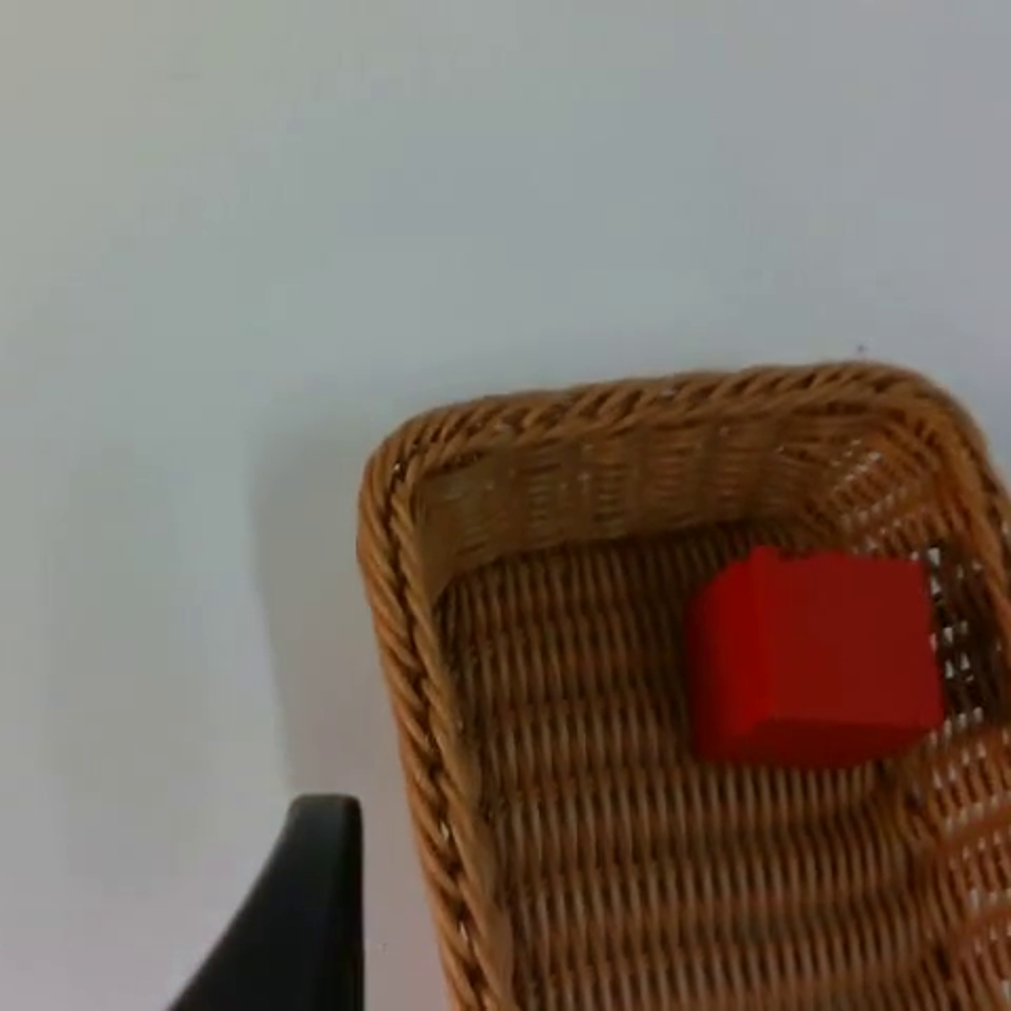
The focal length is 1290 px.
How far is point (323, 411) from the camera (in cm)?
43.4
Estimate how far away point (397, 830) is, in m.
0.388
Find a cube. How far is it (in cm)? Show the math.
Position in the image: (816, 656)
Edge pixels: (689, 658), (936, 658)
Size in pixels = 936 - 689 = 247 px
True size: about 6.8 cm
Distance = focal length * true size / size in pixels = 1290 * 6.8 / 247 = 35.5 cm
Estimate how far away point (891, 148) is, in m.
0.504
